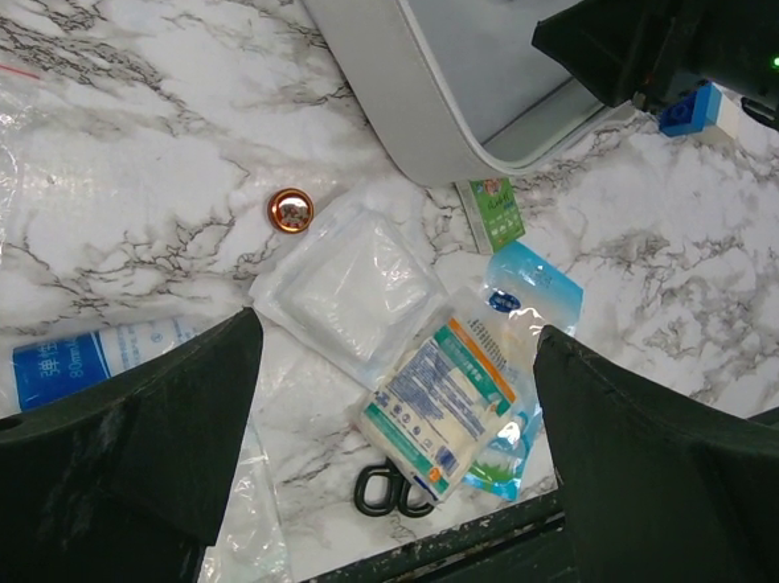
Sideways move to line up with the small green box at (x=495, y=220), please. Roughly is fine.
From here, 65 mm right.

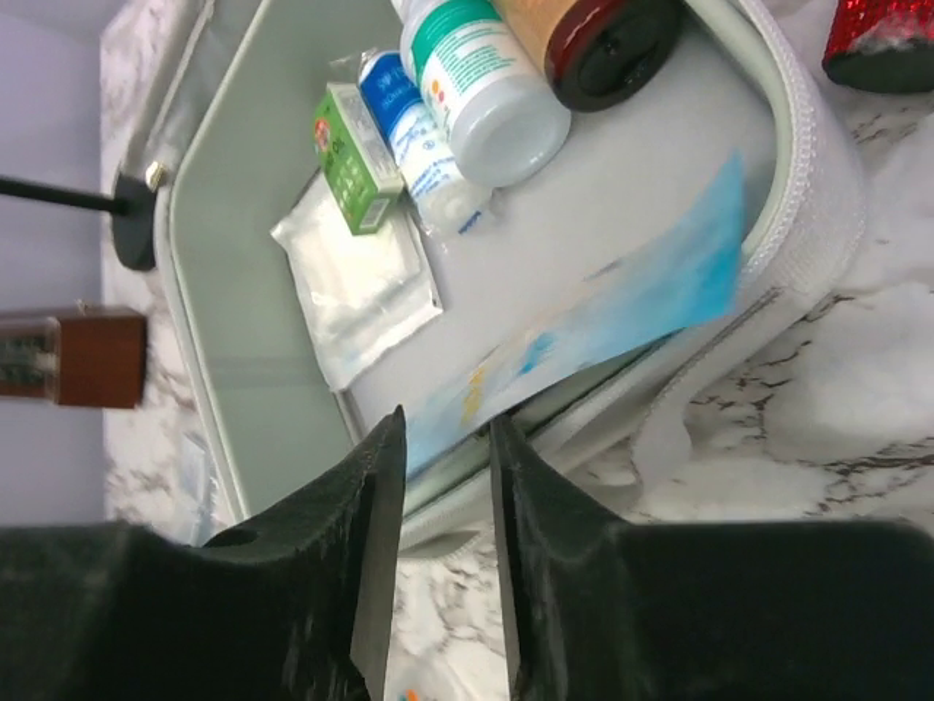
Sideways move to line up with the red cylinder at (x=880, y=47), please. Roughly is fine.
From here, 104 mm right.

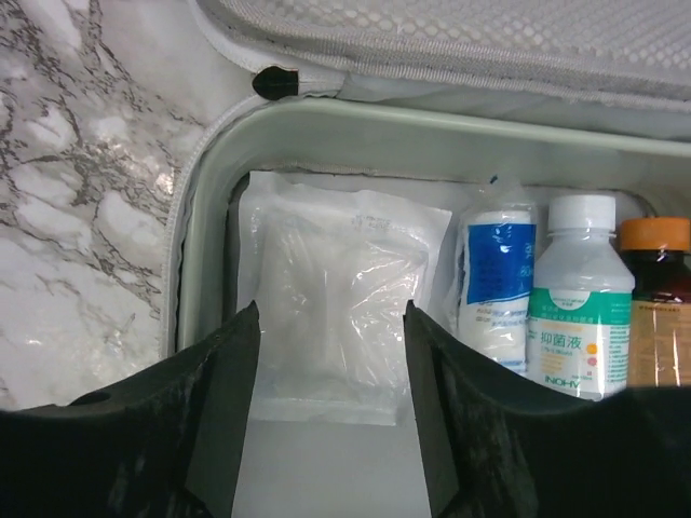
Sideways move to line up with the brown bottle at (x=655, y=243), please. Roughly is fine.
From here, 157 mm right.

